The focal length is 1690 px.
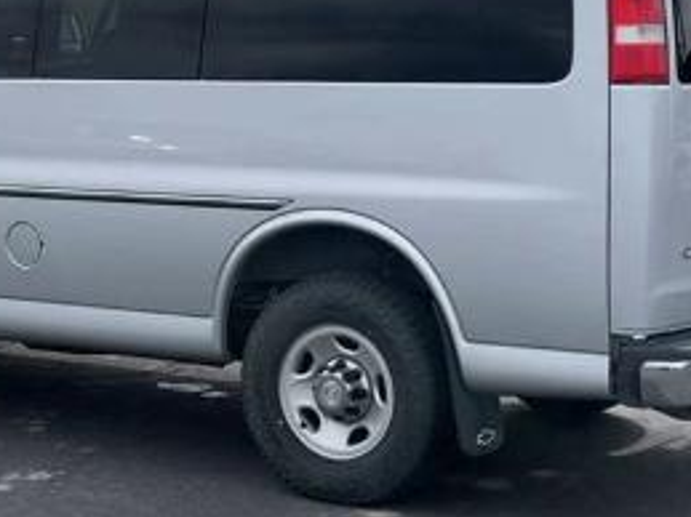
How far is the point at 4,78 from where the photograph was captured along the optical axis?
6.79m

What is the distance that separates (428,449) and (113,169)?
1632 millimetres

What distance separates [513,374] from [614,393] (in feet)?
1.16

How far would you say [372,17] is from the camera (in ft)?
19.6

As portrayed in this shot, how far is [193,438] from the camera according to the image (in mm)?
7121

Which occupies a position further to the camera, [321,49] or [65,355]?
[65,355]

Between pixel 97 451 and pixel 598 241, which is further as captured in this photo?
pixel 97 451

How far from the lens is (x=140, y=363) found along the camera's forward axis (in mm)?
8677

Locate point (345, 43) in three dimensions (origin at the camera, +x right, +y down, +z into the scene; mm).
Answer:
(0, -763, 6006)

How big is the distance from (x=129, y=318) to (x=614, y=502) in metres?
1.94

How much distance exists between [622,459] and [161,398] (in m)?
2.18

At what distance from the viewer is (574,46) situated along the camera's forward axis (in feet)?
18.3

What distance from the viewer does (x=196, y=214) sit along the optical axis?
6.28 m

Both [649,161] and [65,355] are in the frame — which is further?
[65,355]

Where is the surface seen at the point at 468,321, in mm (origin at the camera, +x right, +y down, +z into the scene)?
(411, 210, 5765)

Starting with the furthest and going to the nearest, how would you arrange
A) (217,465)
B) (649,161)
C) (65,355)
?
(65,355)
(217,465)
(649,161)

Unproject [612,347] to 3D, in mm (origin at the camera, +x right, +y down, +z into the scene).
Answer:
(854, 285, 5538)

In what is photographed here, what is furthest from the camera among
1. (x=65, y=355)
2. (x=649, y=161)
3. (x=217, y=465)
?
(x=65, y=355)

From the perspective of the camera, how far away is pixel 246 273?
628 cm

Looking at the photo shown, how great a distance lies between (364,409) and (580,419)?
1.62m

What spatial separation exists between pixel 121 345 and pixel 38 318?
0.39 metres

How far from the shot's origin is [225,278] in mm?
6256

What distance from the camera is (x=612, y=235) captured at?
549 cm
